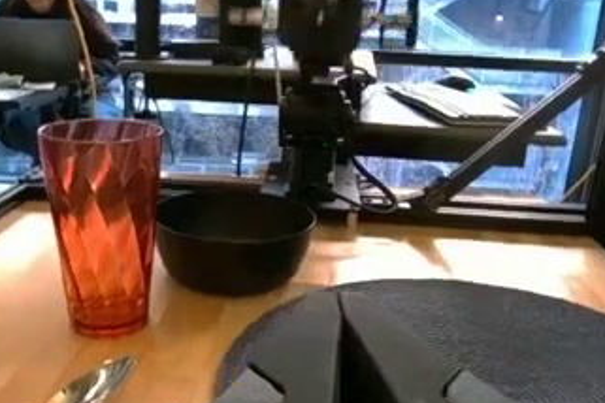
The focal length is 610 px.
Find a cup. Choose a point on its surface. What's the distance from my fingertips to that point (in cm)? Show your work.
Where the fingertips would meet: pixel (324, 321), depth ≈ 11.0 cm
Cup: pixel (100, 153), depth ≈ 43.4 cm
Ahead = object depth - fingertip depth = 43.4 - 11.0 = 32.4 cm
Right of the fingertips ≈ -12.9 cm
Down from the fingertips ≈ -6.3 cm
Straight-line distance = √(ahead² + right² + down²) = √(32.4² + (-12.9)² + (-6.3)²) = 35.4 cm
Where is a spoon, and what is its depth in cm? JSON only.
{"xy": [80, 398], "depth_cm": 38.2}
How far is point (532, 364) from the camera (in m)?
0.456
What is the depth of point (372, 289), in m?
0.577
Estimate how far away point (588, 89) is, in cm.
69.8
